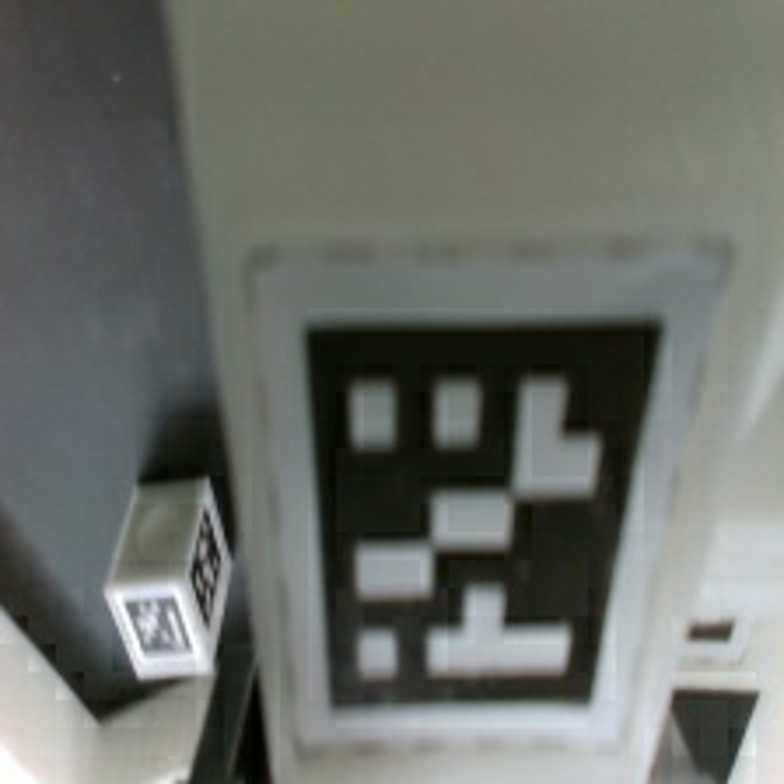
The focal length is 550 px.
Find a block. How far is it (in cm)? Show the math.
Pixel: (166, 582)
Edges: (106, 579), (229, 579)
Size in pixels = 229 − 106 = 123 px
Actual size ≈ 4.5 cm
Depth = focal length × actual size / size in pixels = 550 × 4.5 / 123 = 20.1 cm
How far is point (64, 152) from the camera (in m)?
0.17
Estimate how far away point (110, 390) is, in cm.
20.5
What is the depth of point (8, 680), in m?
0.25
